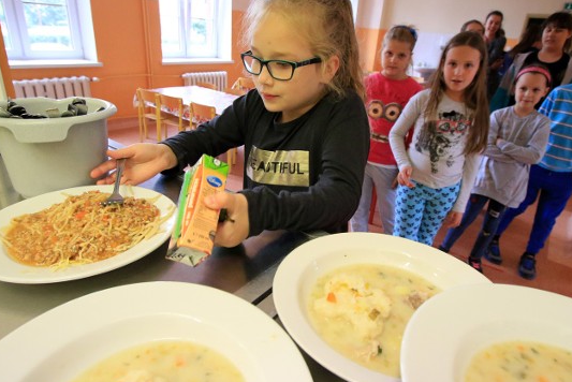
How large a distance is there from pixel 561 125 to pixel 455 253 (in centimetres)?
108

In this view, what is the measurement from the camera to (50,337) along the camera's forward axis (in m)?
0.50

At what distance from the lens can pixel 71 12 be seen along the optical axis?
443 centimetres

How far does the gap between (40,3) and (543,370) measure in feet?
18.0

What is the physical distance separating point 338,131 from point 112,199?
619 mm

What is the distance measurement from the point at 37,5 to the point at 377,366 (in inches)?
209

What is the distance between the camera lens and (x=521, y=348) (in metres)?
0.49

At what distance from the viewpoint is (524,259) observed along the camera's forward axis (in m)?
2.40

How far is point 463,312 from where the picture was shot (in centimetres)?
49

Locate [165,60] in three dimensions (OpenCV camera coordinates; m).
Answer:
(-1.81, -1.97, 5.46)

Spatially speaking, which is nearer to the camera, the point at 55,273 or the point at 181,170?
the point at 55,273

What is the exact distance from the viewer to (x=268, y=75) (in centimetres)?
94

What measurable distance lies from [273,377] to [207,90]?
4346 mm

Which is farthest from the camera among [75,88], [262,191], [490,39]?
[75,88]

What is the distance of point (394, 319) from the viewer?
0.63 meters

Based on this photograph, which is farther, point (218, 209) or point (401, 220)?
point (401, 220)

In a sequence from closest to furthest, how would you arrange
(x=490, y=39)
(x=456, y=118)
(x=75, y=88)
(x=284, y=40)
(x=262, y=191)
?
1. (x=262, y=191)
2. (x=284, y=40)
3. (x=456, y=118)
4. (x=490, y=39)
5. (x=75, y=88)

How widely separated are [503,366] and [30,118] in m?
1.09

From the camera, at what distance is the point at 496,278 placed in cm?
230

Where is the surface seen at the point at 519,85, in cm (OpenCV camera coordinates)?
(135, -61, 200)

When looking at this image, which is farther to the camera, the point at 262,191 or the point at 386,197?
the point at 386,197

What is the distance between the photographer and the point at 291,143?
1.13m

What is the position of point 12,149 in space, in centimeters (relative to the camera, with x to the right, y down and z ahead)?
(-66, -10, 89)
